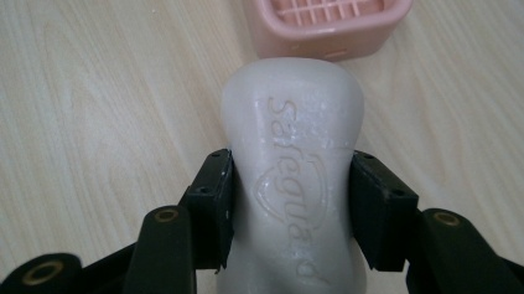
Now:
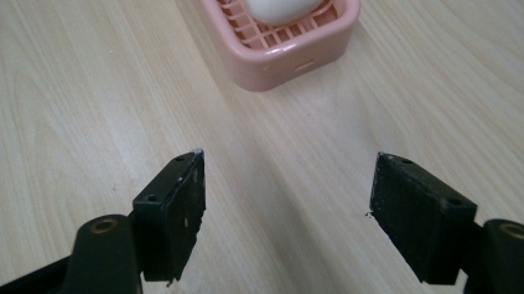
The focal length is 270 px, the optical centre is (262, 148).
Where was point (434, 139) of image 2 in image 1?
[488, 133]
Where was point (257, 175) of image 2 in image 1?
hidden
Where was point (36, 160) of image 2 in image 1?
[73, 127]
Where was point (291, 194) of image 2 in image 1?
hidden
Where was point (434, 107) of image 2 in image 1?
[491, 99]
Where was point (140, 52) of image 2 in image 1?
[186, 14]
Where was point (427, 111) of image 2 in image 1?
[484, 103]
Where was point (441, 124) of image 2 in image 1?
[497, 118]
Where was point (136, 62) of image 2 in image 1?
[182, 25]
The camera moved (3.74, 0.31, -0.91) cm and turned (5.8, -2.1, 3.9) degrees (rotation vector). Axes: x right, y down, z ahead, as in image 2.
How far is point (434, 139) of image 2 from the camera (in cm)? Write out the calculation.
Match in image 1: (488, 133)
Lens distortion: small
With the camera's turn undone = (488, 133) rotated by (-5.8, 2.1, -3.9) degrees = (504, 144)
Parallax in x = 504 - 434 = 70 px
Pixels from centre = 504 - 262 = 242 px
Depth = (focal length × move right - pixels from centre × move ahead) / parallax = (270 × 3.74 - 242 × (-0.91)) / 70 = (1009.8 - (-220.22)) / 70 = 1230.02 / 70 = 17.6 cm
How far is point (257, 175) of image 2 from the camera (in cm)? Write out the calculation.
Match in image 1: hidden, so can't triangulate
Depth ≈ 16.5 cm
